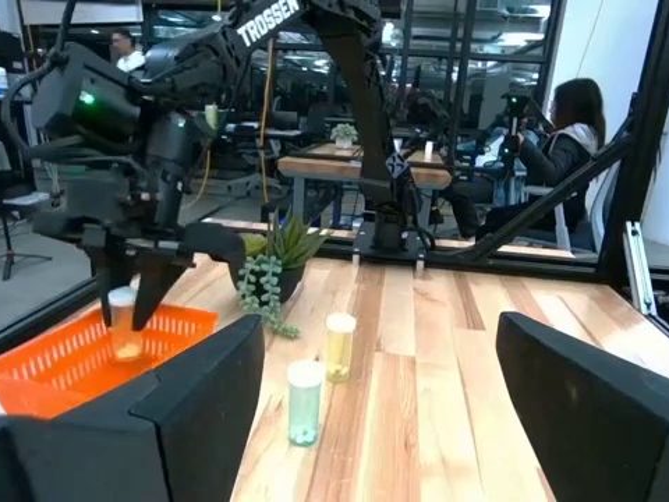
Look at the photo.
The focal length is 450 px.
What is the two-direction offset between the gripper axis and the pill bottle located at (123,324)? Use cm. left: 21.8 cm, down: 14.8 cm
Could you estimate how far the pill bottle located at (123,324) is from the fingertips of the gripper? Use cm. 38.0 cm
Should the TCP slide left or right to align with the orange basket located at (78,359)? left
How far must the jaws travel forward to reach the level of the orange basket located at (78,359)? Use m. 0.249 m
